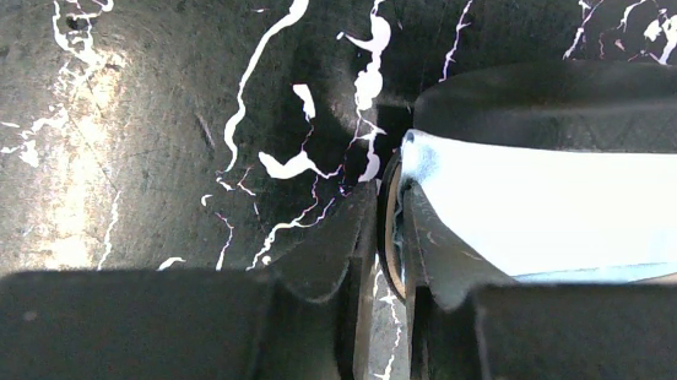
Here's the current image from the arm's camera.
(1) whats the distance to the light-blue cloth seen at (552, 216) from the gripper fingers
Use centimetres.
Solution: 5.9
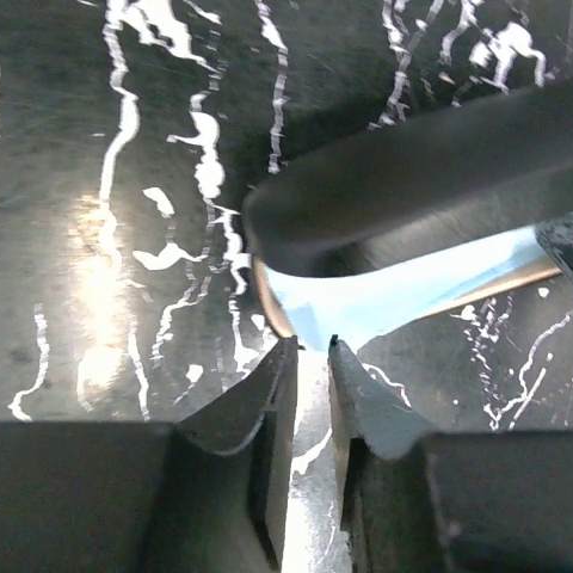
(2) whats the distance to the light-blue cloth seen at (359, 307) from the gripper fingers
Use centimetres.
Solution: 2.4
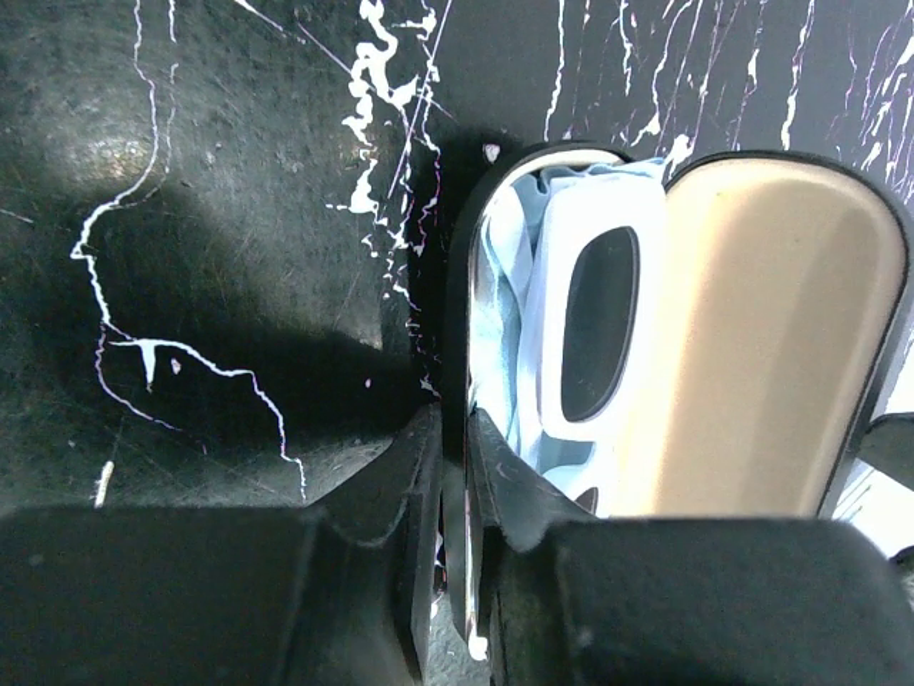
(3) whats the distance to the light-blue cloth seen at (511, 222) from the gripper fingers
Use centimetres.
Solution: 5.7
